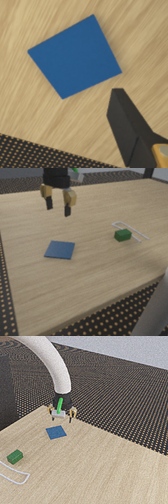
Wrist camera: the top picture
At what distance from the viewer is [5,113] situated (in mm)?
263

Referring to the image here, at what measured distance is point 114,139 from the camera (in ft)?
1.117

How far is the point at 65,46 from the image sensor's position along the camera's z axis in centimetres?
20.7

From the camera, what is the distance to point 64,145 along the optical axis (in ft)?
1.090

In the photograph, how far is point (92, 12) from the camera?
7.59 inches
